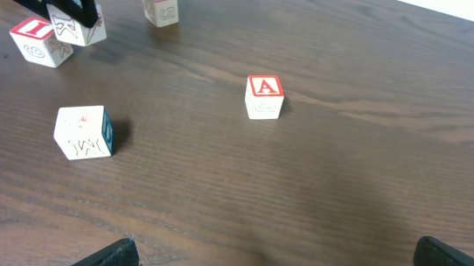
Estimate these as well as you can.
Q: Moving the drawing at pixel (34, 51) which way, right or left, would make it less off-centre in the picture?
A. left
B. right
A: B
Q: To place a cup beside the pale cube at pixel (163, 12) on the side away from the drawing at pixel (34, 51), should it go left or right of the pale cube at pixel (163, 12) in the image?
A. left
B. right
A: B
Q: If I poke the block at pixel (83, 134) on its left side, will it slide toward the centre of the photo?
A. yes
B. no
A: A
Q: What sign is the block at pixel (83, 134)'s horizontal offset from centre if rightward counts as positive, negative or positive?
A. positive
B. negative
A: B
